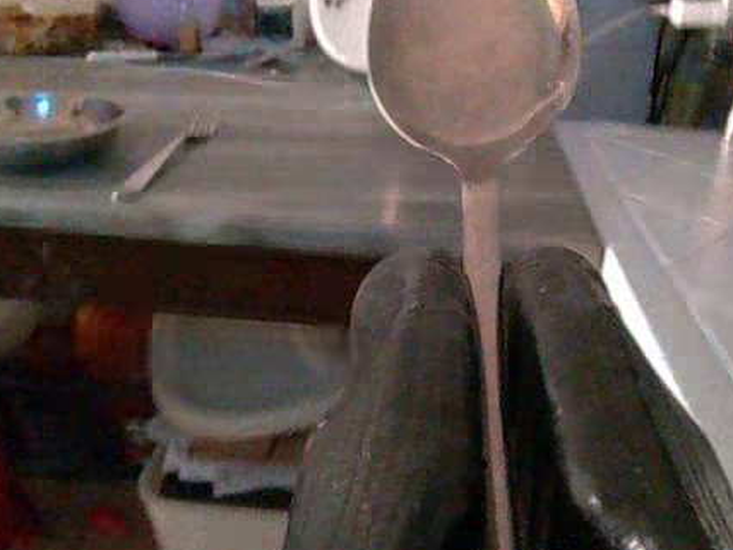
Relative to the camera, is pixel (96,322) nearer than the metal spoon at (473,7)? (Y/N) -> N
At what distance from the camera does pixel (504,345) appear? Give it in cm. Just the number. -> 8.8
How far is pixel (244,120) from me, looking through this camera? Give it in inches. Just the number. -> 25.0
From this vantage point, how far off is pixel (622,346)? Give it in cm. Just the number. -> 6.9
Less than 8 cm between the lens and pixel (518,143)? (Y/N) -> N
